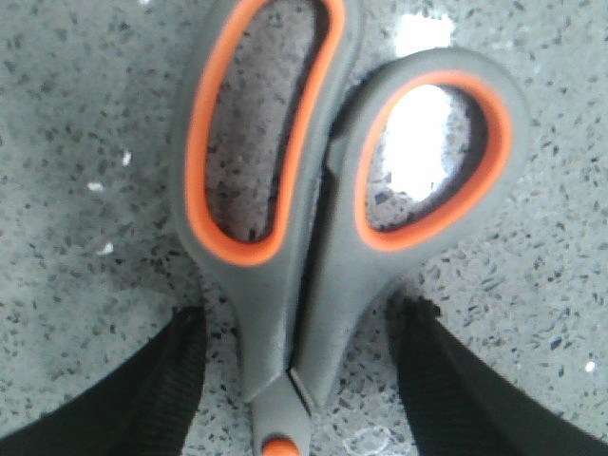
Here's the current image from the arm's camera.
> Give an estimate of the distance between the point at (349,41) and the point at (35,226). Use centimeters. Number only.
9.3
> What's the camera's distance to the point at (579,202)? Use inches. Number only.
4.8
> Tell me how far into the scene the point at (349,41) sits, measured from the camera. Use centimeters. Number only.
10.3
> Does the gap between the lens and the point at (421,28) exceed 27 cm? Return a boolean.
False
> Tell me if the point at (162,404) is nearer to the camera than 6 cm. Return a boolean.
False
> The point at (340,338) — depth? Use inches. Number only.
4.7
